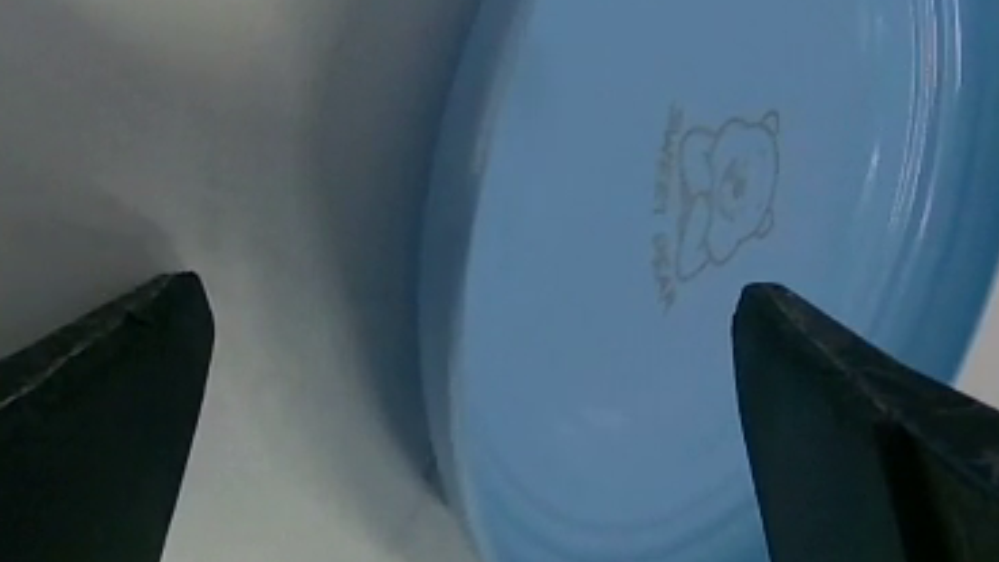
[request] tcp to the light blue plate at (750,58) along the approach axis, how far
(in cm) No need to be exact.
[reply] 8
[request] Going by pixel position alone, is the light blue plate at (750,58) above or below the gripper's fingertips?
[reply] above
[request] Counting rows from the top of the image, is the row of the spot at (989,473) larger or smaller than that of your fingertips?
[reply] larger
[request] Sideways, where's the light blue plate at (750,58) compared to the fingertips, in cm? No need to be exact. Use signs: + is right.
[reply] 6
